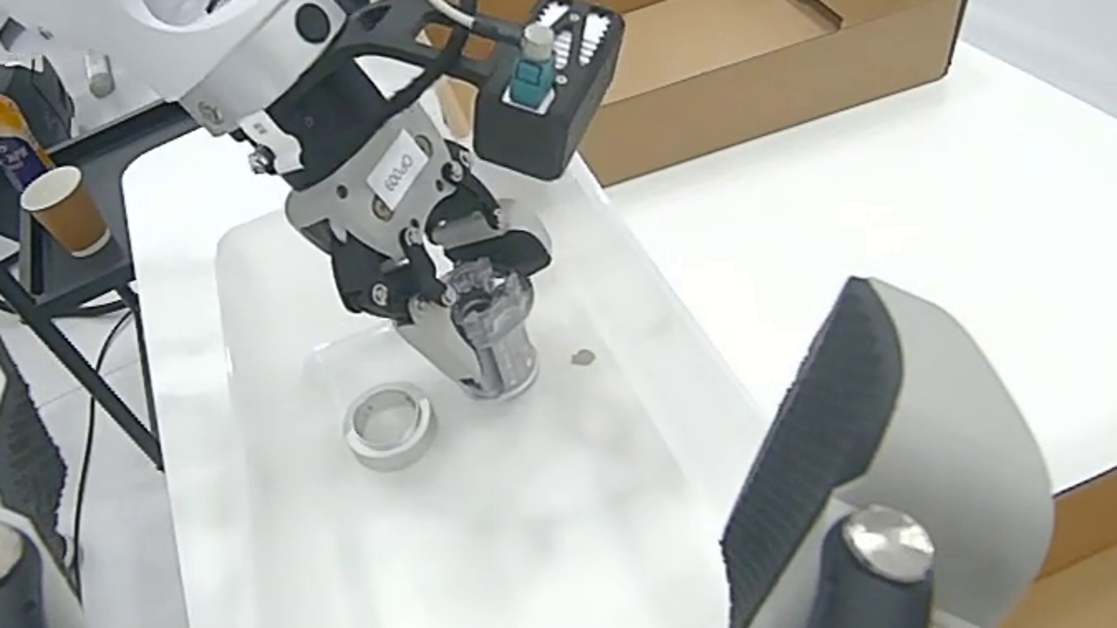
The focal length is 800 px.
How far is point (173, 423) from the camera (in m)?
0.47
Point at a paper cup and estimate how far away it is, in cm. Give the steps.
Pixel: (60, 199)
Opposite edges: (45, 174), (86, 255)
Size in pixels = √((86 - 45)² + (255 - 174)²) = 91 px
Real size ≈ 12.4 cm
Distance from the camera = focal length · real size / size in pixels = 800 · 12.4 / 91 = 109.0 cm
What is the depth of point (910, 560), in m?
0.07
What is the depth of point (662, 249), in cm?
46.3
